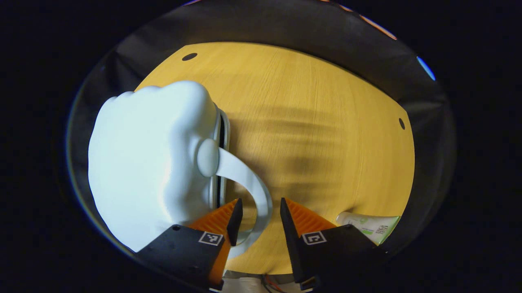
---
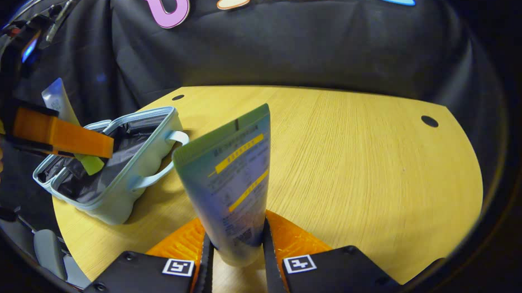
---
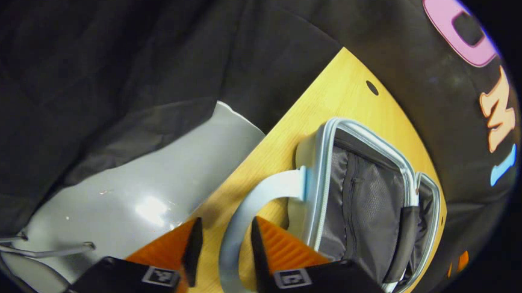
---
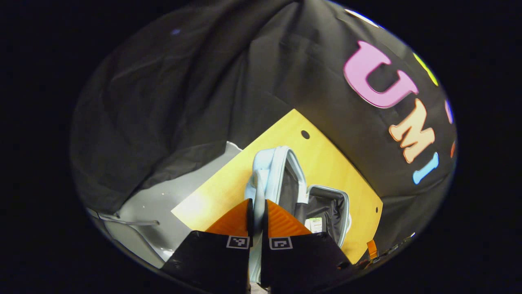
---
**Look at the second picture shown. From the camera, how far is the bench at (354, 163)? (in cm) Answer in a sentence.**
It's roughly 26.5 cm from the lens.

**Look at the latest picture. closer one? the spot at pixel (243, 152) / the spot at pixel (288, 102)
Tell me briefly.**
The spot at pixel (243, 152), by the look of it.

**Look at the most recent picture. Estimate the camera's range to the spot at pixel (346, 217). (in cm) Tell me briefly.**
Around 33.1 cm.

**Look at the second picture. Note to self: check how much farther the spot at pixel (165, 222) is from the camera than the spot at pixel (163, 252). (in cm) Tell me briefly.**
Approximately 13.8 cm.

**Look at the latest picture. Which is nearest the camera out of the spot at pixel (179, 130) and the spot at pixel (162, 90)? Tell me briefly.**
Closer: the spot at pixel (162, 90)

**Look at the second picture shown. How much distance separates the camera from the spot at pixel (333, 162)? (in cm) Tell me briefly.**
27.8 cm from the camera.

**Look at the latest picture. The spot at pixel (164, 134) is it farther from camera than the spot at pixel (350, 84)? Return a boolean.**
true

